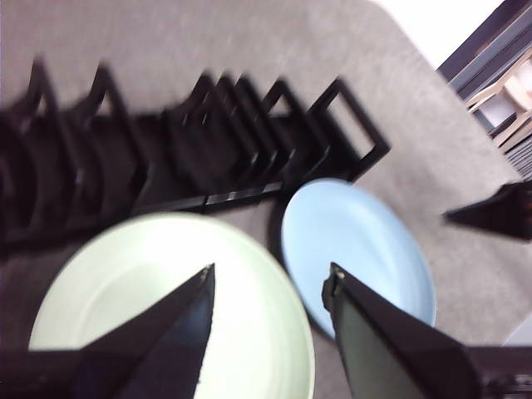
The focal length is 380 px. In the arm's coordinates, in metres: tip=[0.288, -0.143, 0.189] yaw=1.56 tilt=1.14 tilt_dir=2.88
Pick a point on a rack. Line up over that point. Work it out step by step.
Rack: pixel (184, 150)
Where the gripper would land: below the picture
Gap right in the picture ~ -0.016 m
Gap up in the picture ~ 0.215 m
Picture right, in the arm's axes = (cos(yaw), sin(yaw)) = (cos(1.56), sin(1.56)) = (0.011, 1.000)
Picture up, in the arm's axes = (-sin(yaw), cos(yaw)) = (-1.000, 0.011)
Move = gap right * picture right + gap up * picture up = -0.016 * (0.011, 1.000) + 0.215 * (-1.000, 0.011) = (-0.215, -0.014) m
New position = tip + move = (0.288, -0.143) + (-0.215, -0.014) = (0.073, -0.157) m
Length of the move = sqrt((-0.215)**2 + (-0.014)**2) = 0.215 m
Already lined up (within 0.02 m)? 0.215 >= 0.02, so no
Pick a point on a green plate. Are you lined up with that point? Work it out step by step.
Green plate: pixel (159, 275)
Where the gripper would land: below the picture
Gap right in the picture ~ -0.009 m
Gap up in the picture ~ 0.092 m
Picture right, in the arm's axes = (cos(yaw), sin(yaw)) = (cos(1.56), sin(1.56)) = (0.011, 1.000)
Picture up, in the arm's axes = (-sin(yaw), cos(yaw)) = (-1.000, 0.011)
Move = gap right * picture right + gap up * picture up = -0.009 * (0.011, 1.000) + 0.092 * (-1.000, 0.011) = (-0.092, -0.008) m
New position = tip + move = (0.288, -0.143) + (-0.092, -0.008) = (0.196, -0.151) m
Length of the move = sqrt((-0.092)**2 + (-0.008)**2) = 0.092 m
Lined up (within 0.02 m)? 0.092 >= 0.02, so no
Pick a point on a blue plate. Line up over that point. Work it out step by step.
Blue plate: pixel (366, 241)
Where the gripper would land: below the picture
Gap right in the picture ~ 0.221 m
Gap up in the picture ~ 0.195 m
Picture right, in the arm's axes = (cos(yaw), sin(yaw)) = (cos(1.56), sin(1.56)) = (0.011, 1.000)
Picture up, in the arm's axes = (-sin(yaw), cos(yaw)) = (-1.000, 0.011)
Move = gap right * picture right + gap up * picture up = 0.221 * (0.011, 1.000) + 0.195 * (-1.000, 0.011) = (-0.193, 0.223) m
New position = tip + move = (0.288, -0.143) + (-0.193, 0.223) = (0.095, 0.080) m
Length of the move = sqrt((-0.193)**2 + 0.223**2) = 0.295 m
Already lined up (within 0.02 m)? 0.295 >= 0.02, so no
